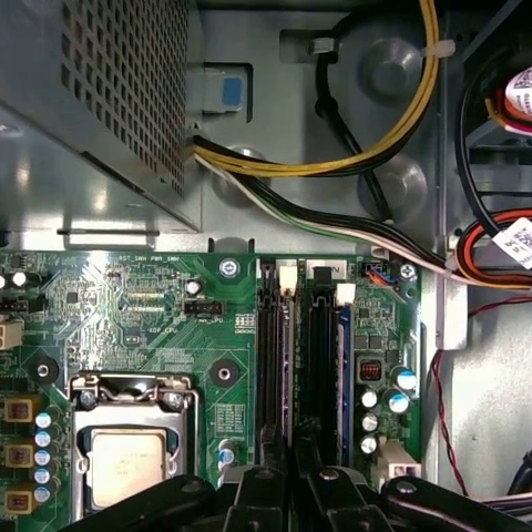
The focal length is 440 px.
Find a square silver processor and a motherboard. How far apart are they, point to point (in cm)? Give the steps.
Square silver processor: at (126, 457), depth ≈ 17.4 cm
Motherboard: at (78, 379), depth ≈ 17.6 cm
Gap across the image ≈ 3.6 cm
Depth gap = 17.6 − 17.4 = 0.2 cm
Distance = √(gap across the image² + depth gap²) = √(3.6² + 0.2²) = 3.6 cm
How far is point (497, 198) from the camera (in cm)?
18.4
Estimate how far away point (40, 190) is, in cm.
9.4
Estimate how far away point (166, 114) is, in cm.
12.5
